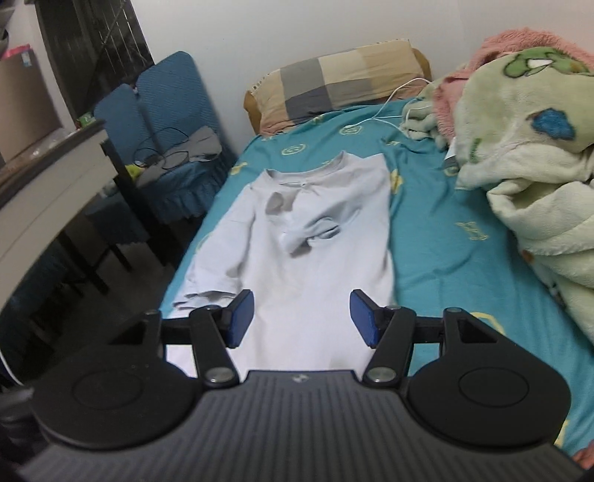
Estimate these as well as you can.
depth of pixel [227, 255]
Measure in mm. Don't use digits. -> Four hundred forty-four millimetres
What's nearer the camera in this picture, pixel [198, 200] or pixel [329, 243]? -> Pixel [329, 243]
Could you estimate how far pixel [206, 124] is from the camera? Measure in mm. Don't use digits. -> One thousand three hundred two millimetres
